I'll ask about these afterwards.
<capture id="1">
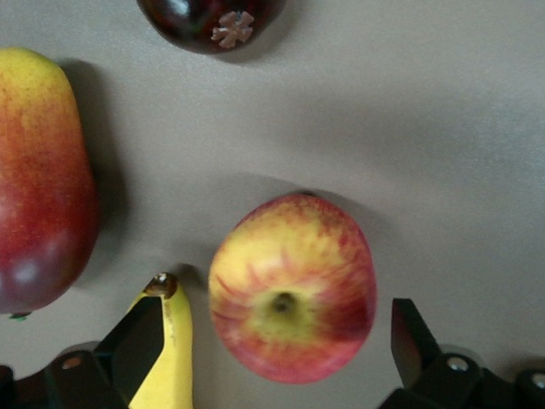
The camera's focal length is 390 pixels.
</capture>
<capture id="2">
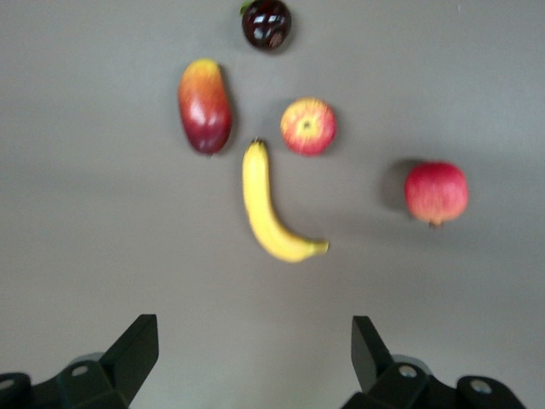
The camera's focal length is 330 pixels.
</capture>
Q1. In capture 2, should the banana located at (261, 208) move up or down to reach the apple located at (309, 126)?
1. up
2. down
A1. 1

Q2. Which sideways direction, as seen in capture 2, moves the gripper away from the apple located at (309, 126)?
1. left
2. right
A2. 1

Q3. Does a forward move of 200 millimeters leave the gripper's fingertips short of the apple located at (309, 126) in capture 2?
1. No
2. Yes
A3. 2

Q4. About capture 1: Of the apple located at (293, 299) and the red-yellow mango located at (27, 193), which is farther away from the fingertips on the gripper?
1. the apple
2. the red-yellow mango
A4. 2

